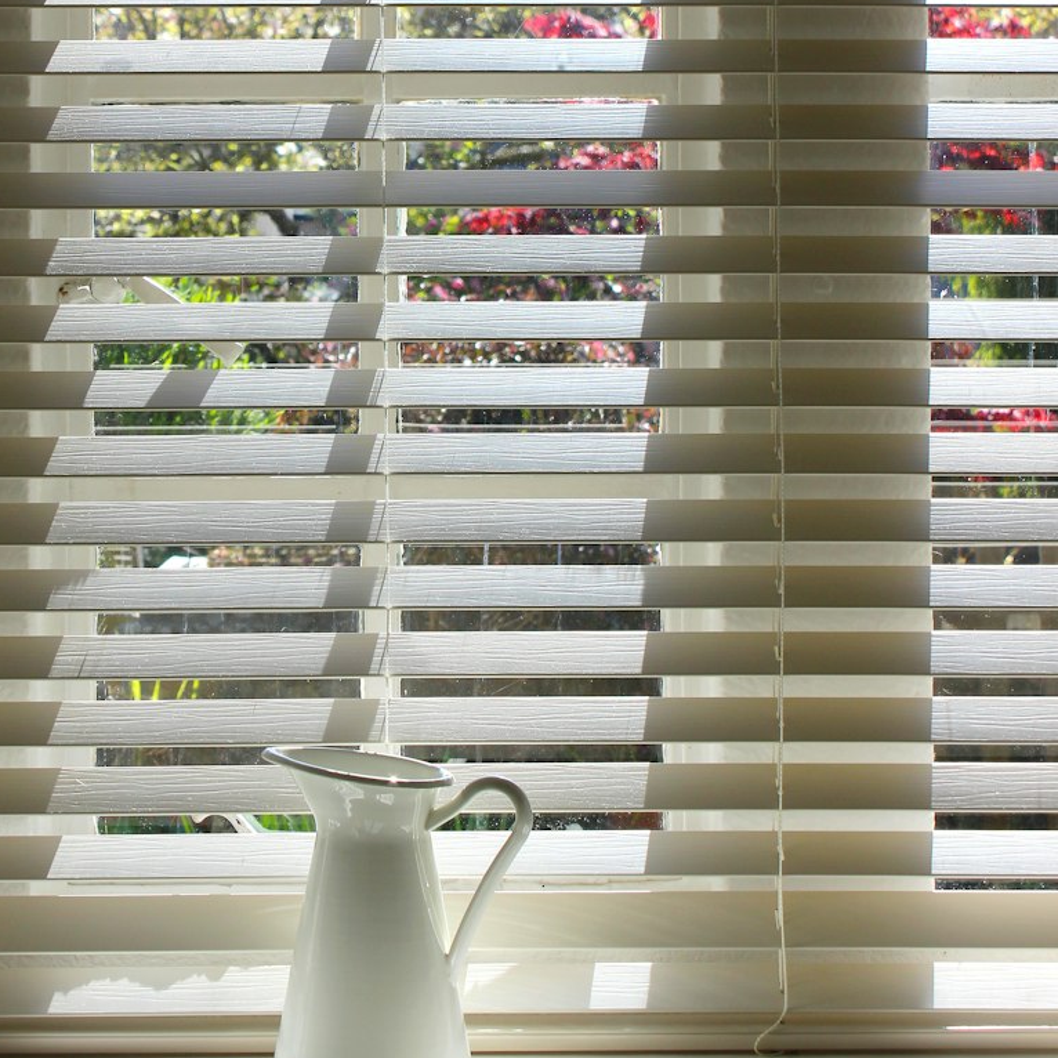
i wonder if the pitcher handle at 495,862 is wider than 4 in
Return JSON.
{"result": false}
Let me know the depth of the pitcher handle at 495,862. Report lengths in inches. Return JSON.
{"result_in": 61.2}
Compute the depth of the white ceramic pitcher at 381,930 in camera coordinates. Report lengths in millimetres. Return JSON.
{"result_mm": 1520}
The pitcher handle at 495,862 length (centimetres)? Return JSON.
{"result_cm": 13.3}
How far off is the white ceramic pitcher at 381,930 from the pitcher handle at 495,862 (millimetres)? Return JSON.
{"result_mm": 87}
